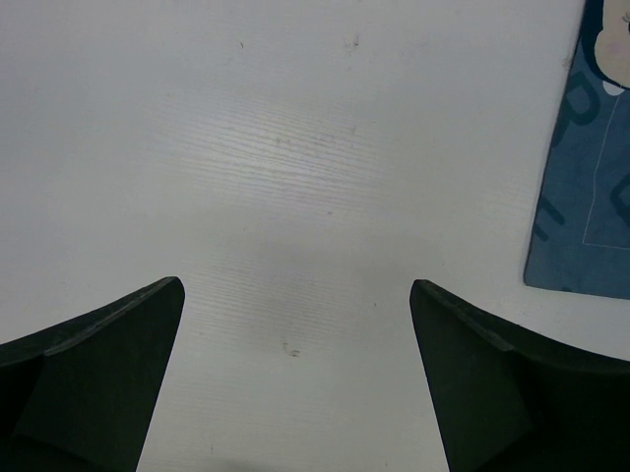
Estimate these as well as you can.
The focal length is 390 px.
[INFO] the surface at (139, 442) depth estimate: 11.3 centimeters
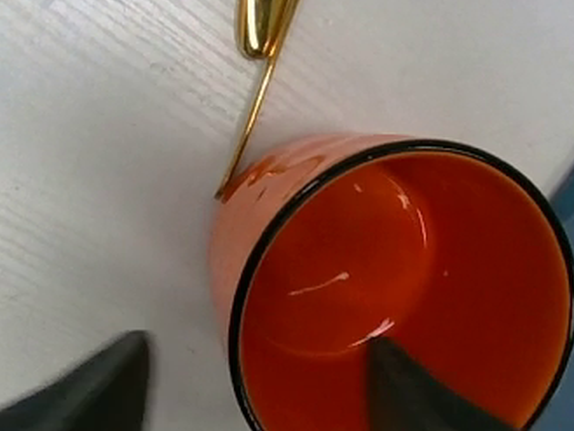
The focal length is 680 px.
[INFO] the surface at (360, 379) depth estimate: 22.6 centimeters
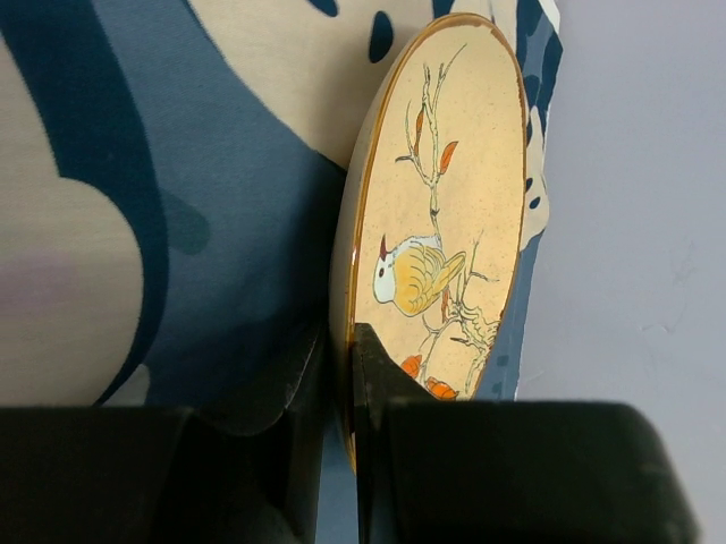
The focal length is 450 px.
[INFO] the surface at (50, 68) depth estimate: 7.3 centimeters
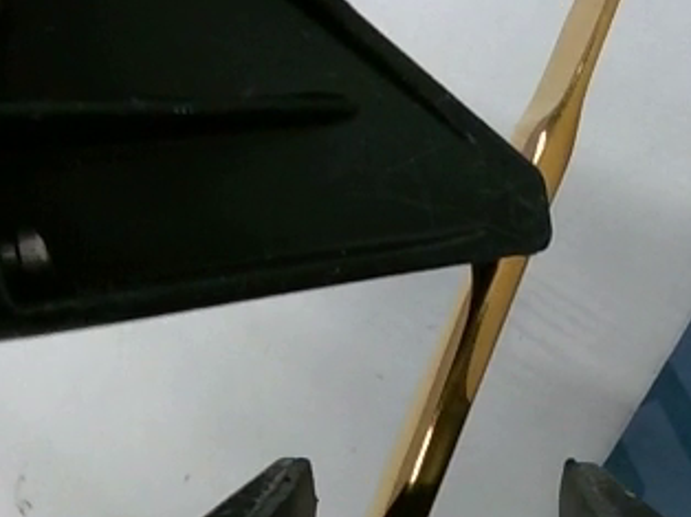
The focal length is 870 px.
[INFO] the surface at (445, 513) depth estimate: 26.3 centimeters
